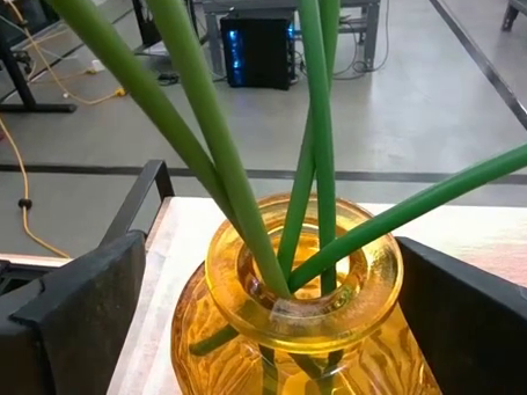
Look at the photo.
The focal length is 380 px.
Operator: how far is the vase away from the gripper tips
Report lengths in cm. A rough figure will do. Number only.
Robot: 3
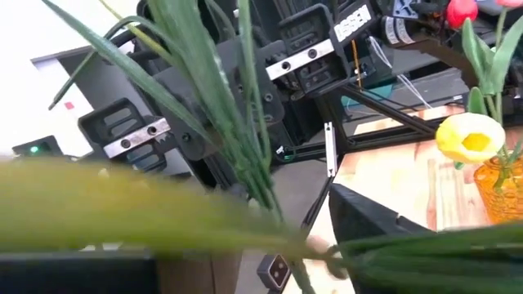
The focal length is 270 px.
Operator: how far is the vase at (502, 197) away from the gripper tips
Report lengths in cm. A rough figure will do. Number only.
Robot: 39
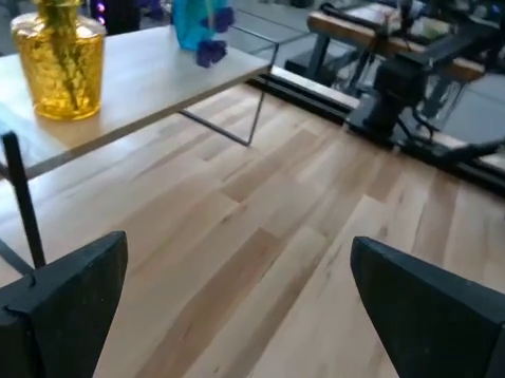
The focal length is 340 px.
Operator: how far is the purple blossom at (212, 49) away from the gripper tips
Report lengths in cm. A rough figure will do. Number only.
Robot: 43
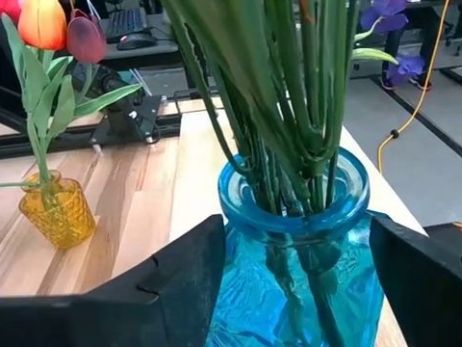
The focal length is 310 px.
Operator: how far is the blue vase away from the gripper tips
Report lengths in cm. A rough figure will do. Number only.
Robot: 2
